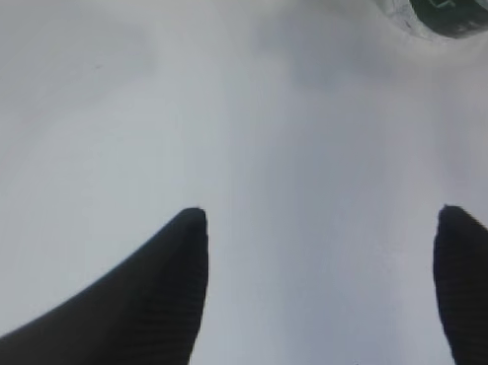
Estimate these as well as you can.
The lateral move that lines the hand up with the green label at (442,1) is 61 millimeters right.
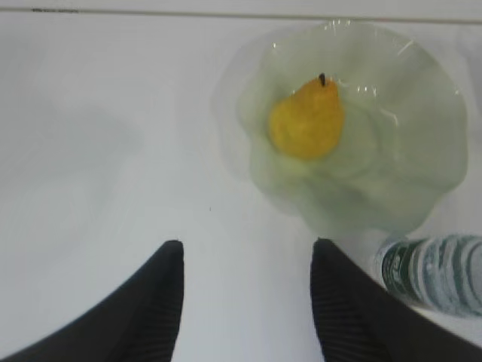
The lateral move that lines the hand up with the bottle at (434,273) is 127 millimeters right.
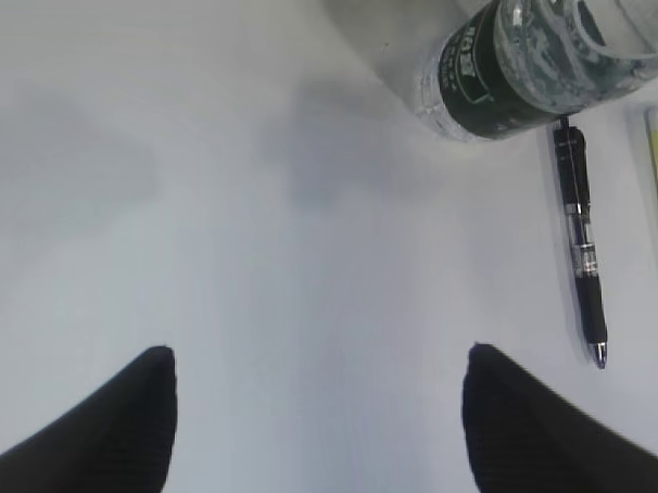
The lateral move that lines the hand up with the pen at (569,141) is 140 millimeters right.
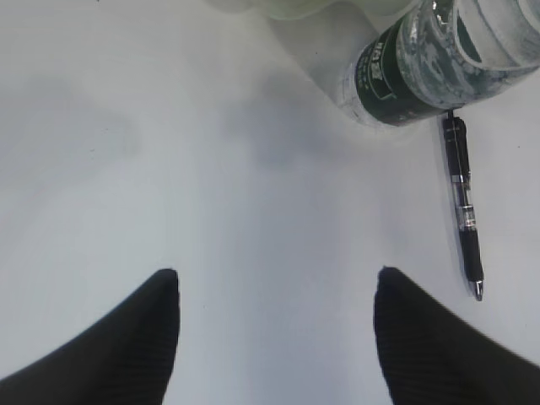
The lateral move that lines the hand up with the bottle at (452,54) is 74 millimeters right.
